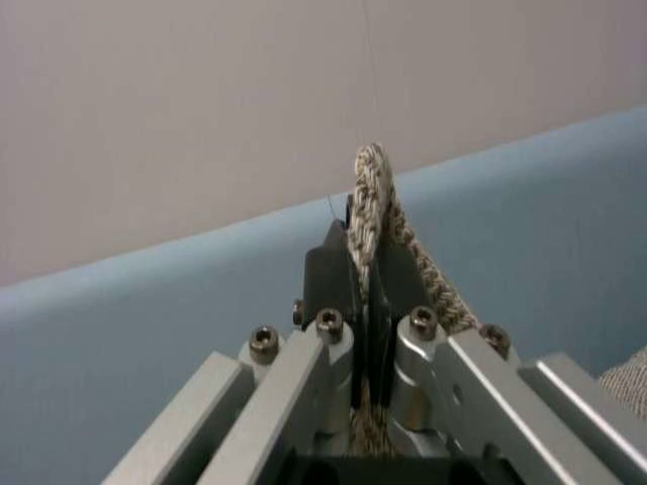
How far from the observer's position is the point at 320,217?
57.2cm

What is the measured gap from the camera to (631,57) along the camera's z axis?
0.631 metres

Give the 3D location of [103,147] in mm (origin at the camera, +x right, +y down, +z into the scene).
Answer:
(-430, -146, 645)

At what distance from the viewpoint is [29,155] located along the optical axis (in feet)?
2.106

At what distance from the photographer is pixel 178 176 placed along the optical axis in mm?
662

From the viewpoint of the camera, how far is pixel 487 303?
0.593 metres

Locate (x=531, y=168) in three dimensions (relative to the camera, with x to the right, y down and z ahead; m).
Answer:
(0.356, -0.097, 0.550)

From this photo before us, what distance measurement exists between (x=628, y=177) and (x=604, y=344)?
0.746 feet

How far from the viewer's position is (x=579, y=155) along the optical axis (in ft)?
1.782

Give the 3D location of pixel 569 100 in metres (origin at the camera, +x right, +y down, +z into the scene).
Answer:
(0.498, -0.217, 0.649)

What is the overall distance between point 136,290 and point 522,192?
0.679 meters

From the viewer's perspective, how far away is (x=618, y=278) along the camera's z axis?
583 millimetres

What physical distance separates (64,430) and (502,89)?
0.965 metres

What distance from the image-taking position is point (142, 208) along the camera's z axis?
67.2 cm

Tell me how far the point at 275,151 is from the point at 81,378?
1.557ft

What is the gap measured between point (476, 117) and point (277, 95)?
39.9cm

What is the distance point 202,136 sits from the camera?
64.9cm

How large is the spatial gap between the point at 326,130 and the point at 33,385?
2.109 feet
